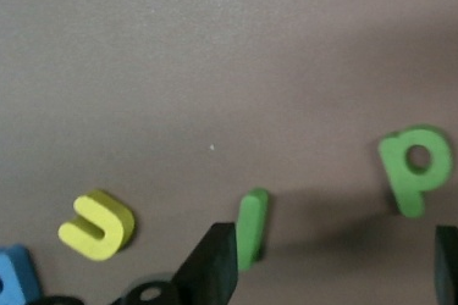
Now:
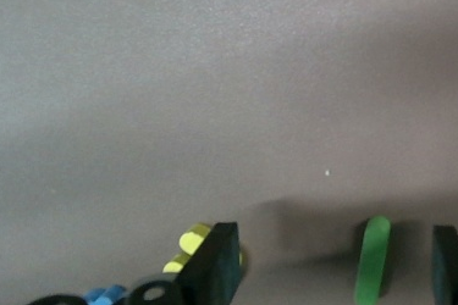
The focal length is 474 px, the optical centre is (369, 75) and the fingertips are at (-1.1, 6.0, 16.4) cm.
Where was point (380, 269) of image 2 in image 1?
[257, 236]
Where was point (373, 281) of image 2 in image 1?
[249, 246]
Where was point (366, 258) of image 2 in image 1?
[241, 226]
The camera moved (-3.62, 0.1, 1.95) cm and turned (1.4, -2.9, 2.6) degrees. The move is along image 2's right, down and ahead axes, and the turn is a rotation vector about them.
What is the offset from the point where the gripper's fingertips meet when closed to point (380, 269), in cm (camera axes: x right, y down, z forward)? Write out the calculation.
In image 1: (257, 236)
Lens distortion: small
Corrected for the turn = (257, 236) rotated by (-1.4, 2.9, -2.6) degrees = (289, 252)
Disparity in x = 289 - 380 = -91 px
Pixels from centre = 289 - 369 = -80 px
Depth = (focal length * move right - pixels from centre * move ahead) / disparity = (474 * (-3.62) - (-80) * 1.95) / (-91) = (-1715.88 - (-156)) / (-91) = -1559.88 / (-91) = 17.1 cm
Right of the camera = (x - centre x) * depth / focal length = (380 - 369) * 17.1 / 474 = 0.4 cm
Down from the camera = (y - centre y) * depth / focal length = (269 - 75) * 17.1 / 474 = 7.0 cm
From the fingertips = (right, down, depth) - fingertips = (0.4, 7.0, 17.1) - (-1.1, 6.0, 16.4) = (1.5, 1.0, 0.7) cm
Between the fingers? maybe
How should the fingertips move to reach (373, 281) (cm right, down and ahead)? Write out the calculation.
In image 1: (249, 246)
Lens distortion: small
Corrected for the turn = (249, 246) rotated by (-1.4, 2.9, -2.6) degrees = (281, 262)
Disparity in x = 281 - 373 = -92 px
Pixels from centre = 281 - 369 = -88 px
Depth = (focal length * move right - pixels from centre * move ahead) / disparity = (474 * (-3.62) - (-88) * 1.95) / (-92) = (-1715.88 - (-171.6)) / (-92) = -1544.28 / (-92) = 16.8 cm
Right of the camera = (x - centre x) * depth / focal length = (373 - 369) * 16.8 / 474 = 0.1 cm
Down from the camera = (y - centre y) * depth / focal length = (281 - 75) * 16.8 / 474 = 7.3 cm
From the fingertips = (right, down, depth) - fingertips = (0.1, 7.3, 16.8) - (-1.1, 6.0, 16.4) = (1.2, 1.3, 0.4) cm
Between the fingers? maybe
